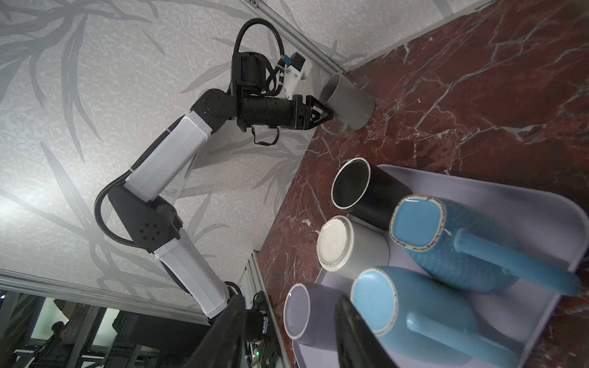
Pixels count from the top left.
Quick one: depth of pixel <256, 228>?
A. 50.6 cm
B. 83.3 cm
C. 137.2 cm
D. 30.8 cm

B

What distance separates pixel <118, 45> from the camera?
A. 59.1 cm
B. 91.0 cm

A

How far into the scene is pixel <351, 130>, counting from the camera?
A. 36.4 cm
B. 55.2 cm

B

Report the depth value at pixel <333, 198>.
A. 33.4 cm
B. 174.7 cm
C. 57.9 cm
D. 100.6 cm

A

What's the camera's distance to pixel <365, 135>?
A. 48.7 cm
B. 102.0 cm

A

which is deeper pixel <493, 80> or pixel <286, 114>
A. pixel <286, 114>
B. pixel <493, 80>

A

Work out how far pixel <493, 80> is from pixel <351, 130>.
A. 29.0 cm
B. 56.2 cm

A

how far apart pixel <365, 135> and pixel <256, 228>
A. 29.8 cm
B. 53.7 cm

B

